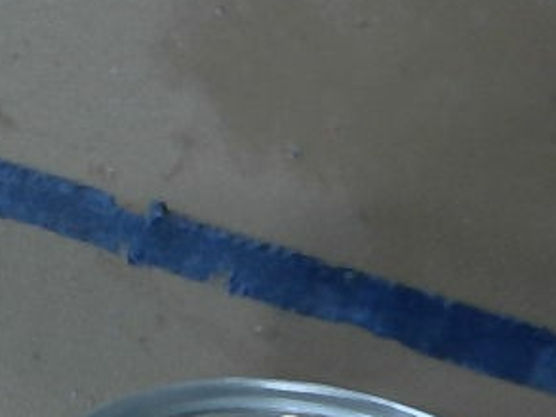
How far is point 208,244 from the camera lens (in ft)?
0.49

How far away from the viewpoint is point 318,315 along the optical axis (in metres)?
0.15

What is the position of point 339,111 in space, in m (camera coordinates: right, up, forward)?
(0.010, 0.015, 0.139)

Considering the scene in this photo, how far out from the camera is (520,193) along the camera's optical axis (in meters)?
0.14

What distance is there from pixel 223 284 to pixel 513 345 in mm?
47

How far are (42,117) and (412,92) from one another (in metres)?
0.06

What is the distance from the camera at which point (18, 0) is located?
0.15 metres

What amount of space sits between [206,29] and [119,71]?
17 mm

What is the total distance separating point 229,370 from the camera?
152 mm

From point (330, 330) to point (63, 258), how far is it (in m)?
0.05

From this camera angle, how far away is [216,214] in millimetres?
148

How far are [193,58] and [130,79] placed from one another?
0.01 m

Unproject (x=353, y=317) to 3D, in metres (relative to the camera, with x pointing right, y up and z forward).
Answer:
(0.012, -0.018, 0.145)

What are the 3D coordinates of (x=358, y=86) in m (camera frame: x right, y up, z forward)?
(0.013, 0.019, 0.138)

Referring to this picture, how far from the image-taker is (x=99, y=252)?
0.15m

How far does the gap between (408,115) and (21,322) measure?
0.08 meters

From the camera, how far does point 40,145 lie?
15.3 centimetres

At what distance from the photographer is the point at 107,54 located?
14.7 centimetres
